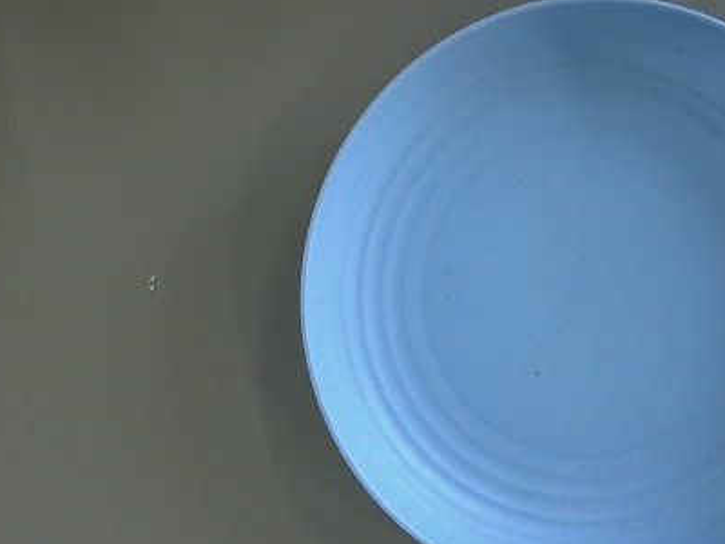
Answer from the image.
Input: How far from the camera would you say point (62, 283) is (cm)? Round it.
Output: Around 33 centimeters
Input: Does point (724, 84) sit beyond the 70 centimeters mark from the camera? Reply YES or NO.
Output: NO
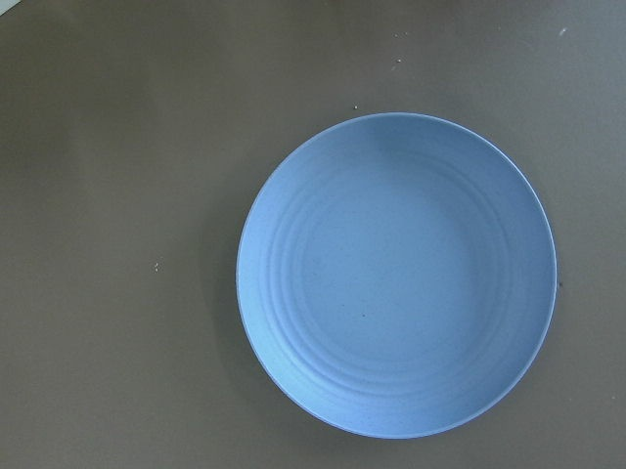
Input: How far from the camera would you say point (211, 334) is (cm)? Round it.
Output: Around 33 centimeters
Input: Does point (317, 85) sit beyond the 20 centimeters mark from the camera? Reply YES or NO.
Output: YES
